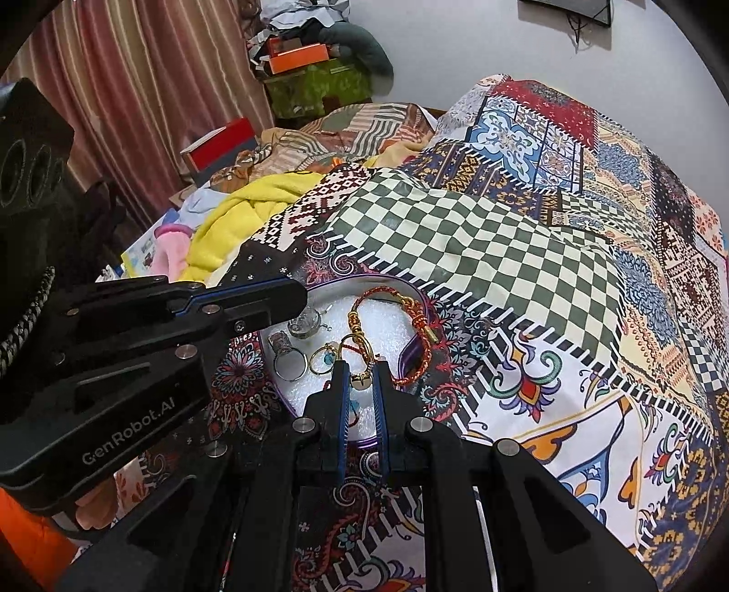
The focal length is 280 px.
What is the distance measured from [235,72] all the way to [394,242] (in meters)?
1.67

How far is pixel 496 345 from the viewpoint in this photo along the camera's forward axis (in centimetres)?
15.3

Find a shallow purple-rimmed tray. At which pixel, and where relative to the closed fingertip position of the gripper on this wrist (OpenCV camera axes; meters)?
(413, 292), offset (0.032, -0.042, 0.031)

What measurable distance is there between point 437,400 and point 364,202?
16.8cm

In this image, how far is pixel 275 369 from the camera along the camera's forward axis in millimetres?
150

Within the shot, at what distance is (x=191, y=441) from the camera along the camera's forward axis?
0.526 feet

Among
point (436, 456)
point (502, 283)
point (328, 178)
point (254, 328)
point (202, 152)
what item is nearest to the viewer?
point (436, 456)

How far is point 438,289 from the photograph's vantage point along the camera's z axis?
0.19 m

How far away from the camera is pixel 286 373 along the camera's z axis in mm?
150

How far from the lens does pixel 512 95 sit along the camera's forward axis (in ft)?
1.24

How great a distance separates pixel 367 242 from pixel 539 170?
0.36m

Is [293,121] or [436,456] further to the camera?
[293,121]

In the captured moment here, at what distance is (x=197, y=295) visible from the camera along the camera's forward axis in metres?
0.10

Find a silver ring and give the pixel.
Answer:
(288, 362)

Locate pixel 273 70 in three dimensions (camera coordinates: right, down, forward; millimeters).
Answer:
(-392, -1100, 966)

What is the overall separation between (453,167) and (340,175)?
0.17 meters

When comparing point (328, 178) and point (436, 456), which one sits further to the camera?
point (328, 178)

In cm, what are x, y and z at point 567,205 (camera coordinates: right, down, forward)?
(29.5, -13.4, 29.3)

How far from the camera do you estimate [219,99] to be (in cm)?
115.0

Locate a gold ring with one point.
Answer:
(321, 360)

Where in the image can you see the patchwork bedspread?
(524, 255)
